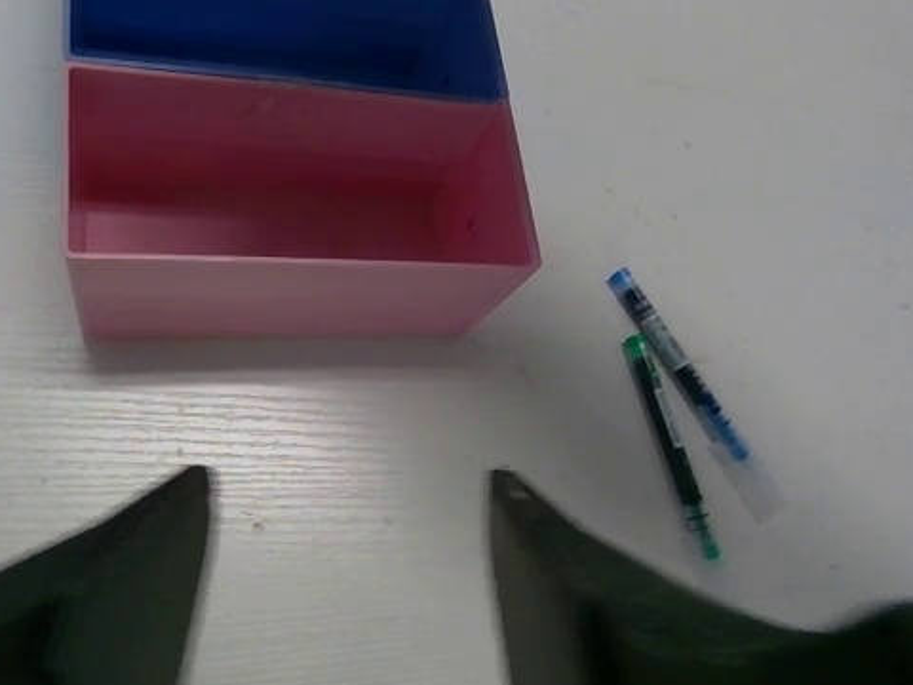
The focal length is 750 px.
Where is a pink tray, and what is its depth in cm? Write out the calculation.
Location: (242, 208)
Edges: (69, 200), (527, 200)
Apparent span = 527 − 69 = 458 px
Physical span ≈ 18.3 cm
Depth = focal length × physical span / apparent span = 750 × 18.3 / 458 = 30.0 cm
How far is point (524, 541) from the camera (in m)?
0.105
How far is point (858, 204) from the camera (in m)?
0.453
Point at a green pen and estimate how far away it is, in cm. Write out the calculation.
Location: (636, 347)
Edges: (632, 338), (712, 560)
Apparent span = √((712 − 632)² + (560 − 338)²) = 236 px
Physical span ≈ 11.1 cm
Depth = focal length × physical span / apparent span = 750 × 11.1 / 236 = 35.3 cm
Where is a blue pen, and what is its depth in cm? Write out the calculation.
Location: (622, 284)
Edges: (615, 272), (743, 461)
Apparent span = √((743 − 615)² + (461 − 272)²) = 228 px
Physical span ≈ 11.2 cm
Depth = focal length × physical span / apparent span = 750 × 11.2 / 228 = 36.8 cm
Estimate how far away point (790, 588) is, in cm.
35.6
